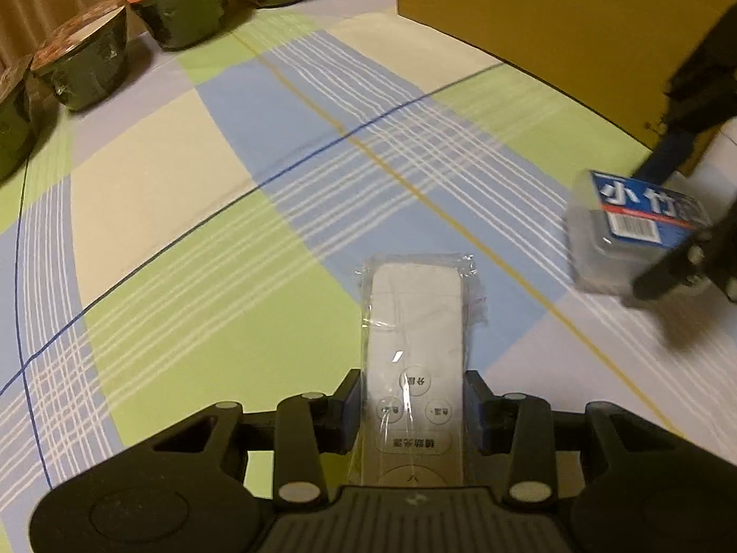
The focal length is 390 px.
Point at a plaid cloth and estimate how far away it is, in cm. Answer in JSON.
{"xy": [238, 211], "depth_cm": 21.1}
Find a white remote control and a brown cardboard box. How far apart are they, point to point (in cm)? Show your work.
White remote control: at (410, 349), depth ≈ 14.5 cm
Brown cardboard box: at (556, 16), depth ≈ 23.9 cm
Gap in the image plane ≈ 25.3 cm
Depth gap = 23.9 − 14.5 = 9.4 cm
Total distance = √(gap in the image plane² + depth gap²) = √(25.3² + 9.4²) = 27.0 cm
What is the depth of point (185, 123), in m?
0.26
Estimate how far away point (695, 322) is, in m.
0.18
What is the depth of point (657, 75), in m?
0.21
